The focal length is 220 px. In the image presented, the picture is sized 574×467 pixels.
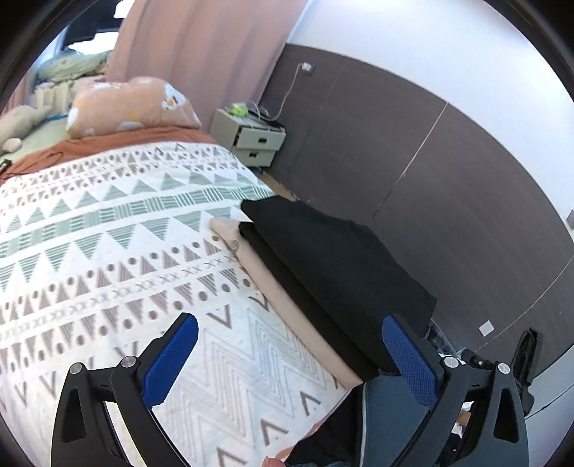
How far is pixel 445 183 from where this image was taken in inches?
35.67

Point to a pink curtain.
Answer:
(201, 54)

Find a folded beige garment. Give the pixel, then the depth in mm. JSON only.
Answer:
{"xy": [287, 305], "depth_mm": 374}

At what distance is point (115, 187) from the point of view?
422 millimetres

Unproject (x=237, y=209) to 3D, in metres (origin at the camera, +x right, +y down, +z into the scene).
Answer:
(-0.130, -0.100, 0.547)

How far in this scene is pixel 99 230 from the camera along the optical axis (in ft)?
1.09

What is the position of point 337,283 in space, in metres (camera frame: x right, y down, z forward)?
(0.073, 0.052, 0.324)

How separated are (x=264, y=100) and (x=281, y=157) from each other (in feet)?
1.83

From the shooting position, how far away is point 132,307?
0.28m

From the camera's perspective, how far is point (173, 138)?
0.68m

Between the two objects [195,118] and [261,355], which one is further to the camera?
[195,118]

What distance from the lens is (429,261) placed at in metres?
1.07

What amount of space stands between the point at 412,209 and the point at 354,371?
104.6cm

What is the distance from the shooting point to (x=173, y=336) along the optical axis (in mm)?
84

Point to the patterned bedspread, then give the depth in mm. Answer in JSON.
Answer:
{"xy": [108, 252], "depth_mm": 316}

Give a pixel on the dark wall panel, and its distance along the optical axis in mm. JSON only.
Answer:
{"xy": [413, 162], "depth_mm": 996}

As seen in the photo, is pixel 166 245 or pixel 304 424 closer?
pixel 304 424

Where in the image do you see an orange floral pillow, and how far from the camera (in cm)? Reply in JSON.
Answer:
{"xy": [129, 108], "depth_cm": 57.3}

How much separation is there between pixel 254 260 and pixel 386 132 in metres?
1.13

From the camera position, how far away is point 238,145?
1.28 meters

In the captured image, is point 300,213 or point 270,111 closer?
point 300,213

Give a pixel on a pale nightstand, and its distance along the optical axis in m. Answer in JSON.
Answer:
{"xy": [251, 138], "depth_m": 1.300}

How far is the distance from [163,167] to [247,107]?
1123mm
